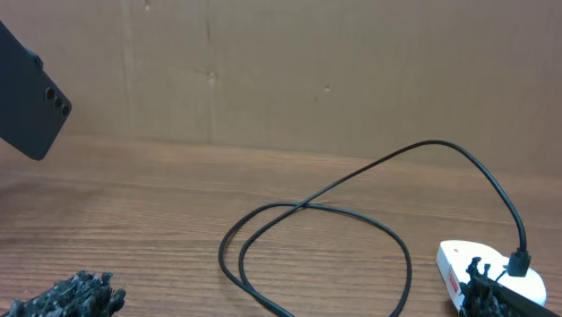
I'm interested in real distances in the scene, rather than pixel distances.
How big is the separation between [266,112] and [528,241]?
0.414 meters

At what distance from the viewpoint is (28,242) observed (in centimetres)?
39.2

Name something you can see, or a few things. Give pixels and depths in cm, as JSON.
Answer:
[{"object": "brown cardboard wall", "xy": [326, 48], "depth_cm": 57.0}]

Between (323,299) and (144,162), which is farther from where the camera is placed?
(144,162)

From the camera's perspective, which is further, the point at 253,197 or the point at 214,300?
the point at 253,197

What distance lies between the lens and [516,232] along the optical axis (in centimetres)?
45.0

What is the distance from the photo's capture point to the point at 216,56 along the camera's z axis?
0.592 meters

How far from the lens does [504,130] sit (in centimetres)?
59.1

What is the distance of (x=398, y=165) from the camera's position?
61.3 cm

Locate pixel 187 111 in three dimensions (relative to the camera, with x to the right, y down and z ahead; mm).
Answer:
(-161, -81, 635)

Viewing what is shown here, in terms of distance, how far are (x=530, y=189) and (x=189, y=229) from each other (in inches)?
20.11

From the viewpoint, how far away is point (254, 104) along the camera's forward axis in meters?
0.618

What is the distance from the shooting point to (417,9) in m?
0.533

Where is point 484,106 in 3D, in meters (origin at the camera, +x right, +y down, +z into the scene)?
(0.326, -0.082, 0.578)

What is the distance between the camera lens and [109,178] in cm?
52.7

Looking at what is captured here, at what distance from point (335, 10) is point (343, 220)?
1.020 ft

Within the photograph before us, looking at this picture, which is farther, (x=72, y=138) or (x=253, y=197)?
(x=72, y=138)

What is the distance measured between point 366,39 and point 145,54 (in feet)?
1.171
